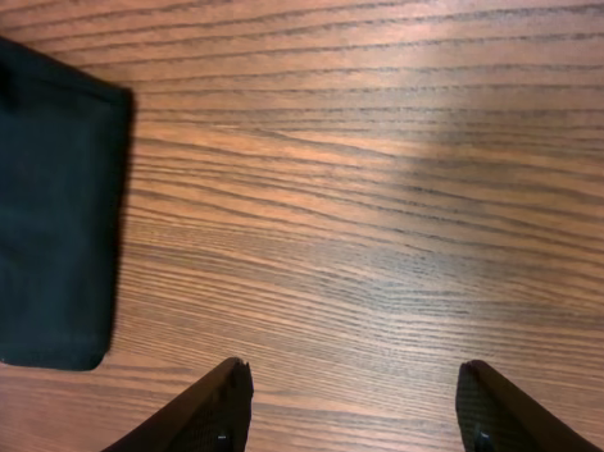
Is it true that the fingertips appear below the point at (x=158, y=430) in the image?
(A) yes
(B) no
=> (B)
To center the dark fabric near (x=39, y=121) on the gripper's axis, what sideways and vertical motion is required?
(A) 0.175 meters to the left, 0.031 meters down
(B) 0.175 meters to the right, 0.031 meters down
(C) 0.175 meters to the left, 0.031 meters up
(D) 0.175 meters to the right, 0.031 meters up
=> (C)
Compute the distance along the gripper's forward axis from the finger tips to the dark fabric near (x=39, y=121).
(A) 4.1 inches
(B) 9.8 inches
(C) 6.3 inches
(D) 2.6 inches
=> (C)
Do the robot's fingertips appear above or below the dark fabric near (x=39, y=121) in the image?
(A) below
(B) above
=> (A)
